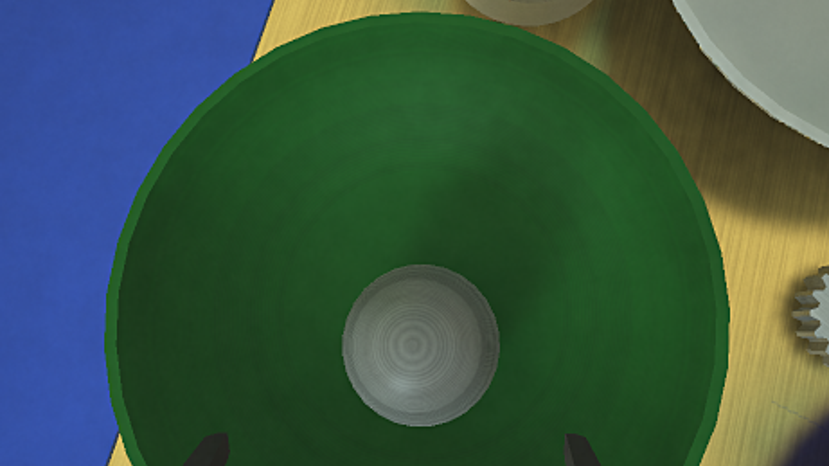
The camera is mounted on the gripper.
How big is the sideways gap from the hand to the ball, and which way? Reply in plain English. Relative to the jaws, the side-to-side position of the ball is 4 mm right.
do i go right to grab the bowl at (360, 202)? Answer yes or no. No.
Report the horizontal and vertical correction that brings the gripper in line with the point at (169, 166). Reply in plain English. In the wrist camera view, aligning the jaws with the point at (169, 166) takes a move of 61 mm left and 38 mm up.
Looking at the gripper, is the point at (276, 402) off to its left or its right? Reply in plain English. Relative to my fingers, the point at (276, 402) is on my left.
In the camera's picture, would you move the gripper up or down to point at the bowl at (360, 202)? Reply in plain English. To point right at the bowl at (360, 202), the image-frame shift for the gripper is up.
